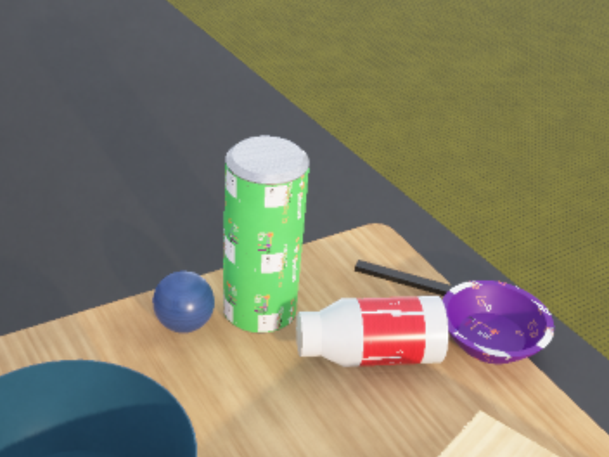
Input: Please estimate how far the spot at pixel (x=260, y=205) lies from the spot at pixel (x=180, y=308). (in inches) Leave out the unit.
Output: 3.8
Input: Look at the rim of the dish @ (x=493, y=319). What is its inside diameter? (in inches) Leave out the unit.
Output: 2.7
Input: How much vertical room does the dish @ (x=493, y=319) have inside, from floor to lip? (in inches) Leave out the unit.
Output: 0.7
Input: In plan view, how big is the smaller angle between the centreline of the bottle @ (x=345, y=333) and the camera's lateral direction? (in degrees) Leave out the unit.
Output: 7
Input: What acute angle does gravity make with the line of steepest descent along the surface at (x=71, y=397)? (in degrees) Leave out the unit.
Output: 13
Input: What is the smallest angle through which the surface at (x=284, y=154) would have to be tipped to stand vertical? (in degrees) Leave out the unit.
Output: 90
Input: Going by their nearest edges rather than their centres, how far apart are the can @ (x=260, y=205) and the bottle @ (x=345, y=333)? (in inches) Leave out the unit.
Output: 0.5
